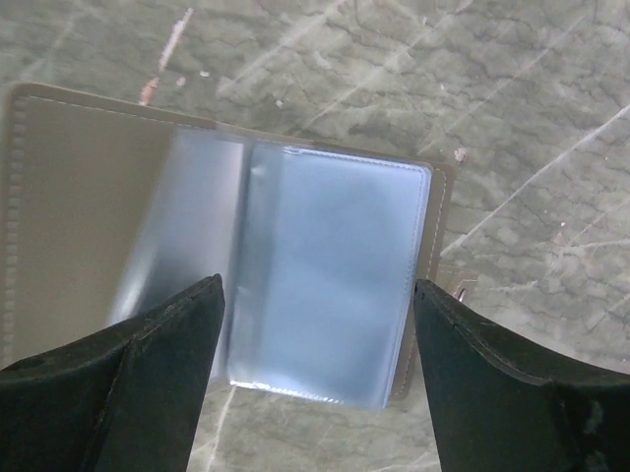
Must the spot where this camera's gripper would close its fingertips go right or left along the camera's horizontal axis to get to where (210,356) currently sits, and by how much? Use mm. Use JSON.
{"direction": "left", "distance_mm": 33}

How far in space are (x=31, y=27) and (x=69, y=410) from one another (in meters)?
0.145

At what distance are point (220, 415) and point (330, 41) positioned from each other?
16.0 centimetres

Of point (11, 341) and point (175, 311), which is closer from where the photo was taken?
point (175, 311)

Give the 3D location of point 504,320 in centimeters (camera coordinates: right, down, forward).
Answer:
(8.5, 3.7, 18.7)

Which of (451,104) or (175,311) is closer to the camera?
(175,311)

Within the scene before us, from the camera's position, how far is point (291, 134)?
16.4 cm

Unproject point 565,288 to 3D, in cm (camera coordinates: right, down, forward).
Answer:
(11.2, 2.4, 18.6)

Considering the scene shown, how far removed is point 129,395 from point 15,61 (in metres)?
0.135

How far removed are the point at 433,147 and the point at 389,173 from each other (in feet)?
0.094

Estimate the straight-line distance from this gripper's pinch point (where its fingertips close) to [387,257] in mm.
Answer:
31

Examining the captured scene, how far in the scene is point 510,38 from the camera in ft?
0.534

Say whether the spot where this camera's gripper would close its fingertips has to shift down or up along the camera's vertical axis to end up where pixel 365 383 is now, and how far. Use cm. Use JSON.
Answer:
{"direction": "down", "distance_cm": 4.2}

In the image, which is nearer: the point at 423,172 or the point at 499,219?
the point at 423,172

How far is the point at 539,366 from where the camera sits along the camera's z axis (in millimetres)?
73

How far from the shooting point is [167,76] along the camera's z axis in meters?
0.157

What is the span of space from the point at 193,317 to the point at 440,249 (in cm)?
10.5

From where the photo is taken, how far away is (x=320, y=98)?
0.533ft

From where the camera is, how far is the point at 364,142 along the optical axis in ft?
0.548

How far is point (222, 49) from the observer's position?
15.7cm

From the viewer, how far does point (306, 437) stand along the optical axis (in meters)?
0.191

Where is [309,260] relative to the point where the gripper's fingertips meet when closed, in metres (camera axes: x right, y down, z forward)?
(-0.002, -0.009, 0.013)

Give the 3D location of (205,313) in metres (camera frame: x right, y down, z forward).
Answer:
(-0.033, 0.023, 0.131)

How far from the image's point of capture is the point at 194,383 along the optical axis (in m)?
0.122

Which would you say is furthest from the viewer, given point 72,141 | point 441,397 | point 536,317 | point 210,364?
point 536,317

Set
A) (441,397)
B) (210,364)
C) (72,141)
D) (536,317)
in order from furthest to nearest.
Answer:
(536,317), (72,141), (210,364), (441,397)

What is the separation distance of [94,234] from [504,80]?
0.564 ft
